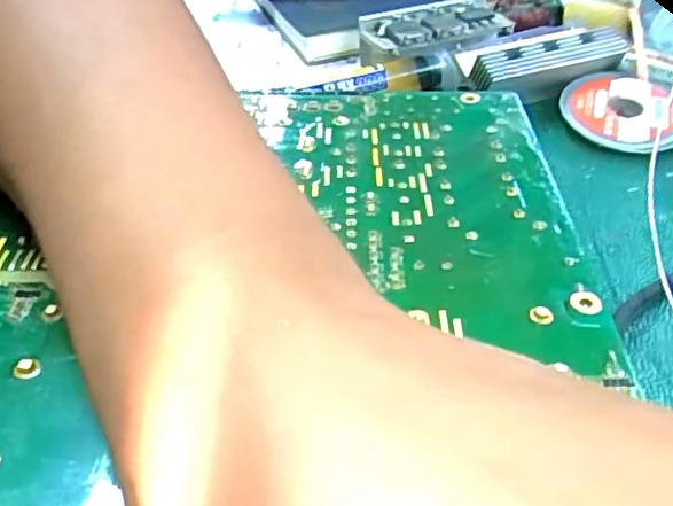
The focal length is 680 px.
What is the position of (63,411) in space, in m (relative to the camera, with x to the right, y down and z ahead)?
(-0.057, 0.033, 0.142)

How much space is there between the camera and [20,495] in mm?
127

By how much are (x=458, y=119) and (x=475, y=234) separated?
0.226 ft

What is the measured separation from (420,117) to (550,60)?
0.094m

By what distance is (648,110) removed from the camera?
0.291 metres

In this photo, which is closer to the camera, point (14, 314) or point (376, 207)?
point (14, 314)

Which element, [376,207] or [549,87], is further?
[549,87]

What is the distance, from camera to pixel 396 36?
0.318 metres

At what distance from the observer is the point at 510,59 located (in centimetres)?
29.4

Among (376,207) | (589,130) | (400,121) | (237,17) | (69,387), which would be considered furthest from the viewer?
(237,17)

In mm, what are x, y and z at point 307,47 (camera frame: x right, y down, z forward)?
(-15, -104, 346)

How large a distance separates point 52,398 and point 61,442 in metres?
0.013

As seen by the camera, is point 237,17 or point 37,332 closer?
point 37,332

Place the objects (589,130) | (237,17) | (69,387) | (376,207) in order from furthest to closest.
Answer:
(237,17) > (589,130) > (376,207) > (69,387)

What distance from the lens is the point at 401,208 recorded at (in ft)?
0.654

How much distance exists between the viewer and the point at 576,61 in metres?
0.305

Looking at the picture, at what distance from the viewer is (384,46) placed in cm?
31.8

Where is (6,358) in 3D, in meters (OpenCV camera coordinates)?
(-0.075, 0.024, 0.154)

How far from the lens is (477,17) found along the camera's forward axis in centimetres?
33.1

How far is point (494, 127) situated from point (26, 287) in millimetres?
154

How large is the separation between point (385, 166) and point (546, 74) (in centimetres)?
12.6

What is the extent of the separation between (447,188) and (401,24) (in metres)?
0.145

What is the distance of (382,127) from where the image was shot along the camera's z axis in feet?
0.777
